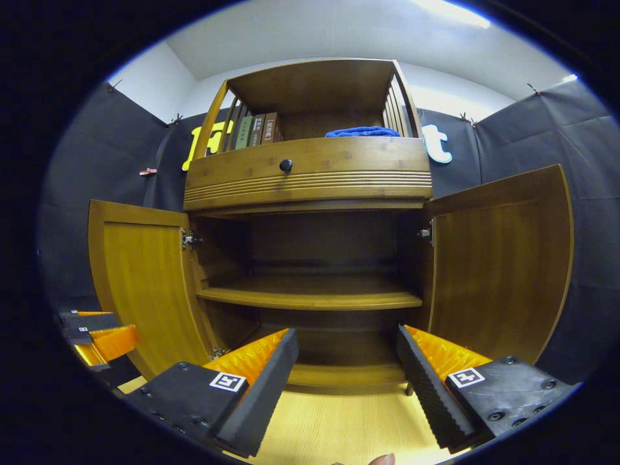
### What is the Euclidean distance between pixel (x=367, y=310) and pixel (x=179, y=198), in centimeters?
111.8 cm

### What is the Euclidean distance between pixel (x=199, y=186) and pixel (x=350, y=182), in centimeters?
34.7 cm

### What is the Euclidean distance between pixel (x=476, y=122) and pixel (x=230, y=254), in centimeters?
169.8 cm

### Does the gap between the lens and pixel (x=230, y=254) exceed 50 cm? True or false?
true

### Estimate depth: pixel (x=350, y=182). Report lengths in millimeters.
379 mm

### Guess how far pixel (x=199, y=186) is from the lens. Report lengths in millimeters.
436 mm

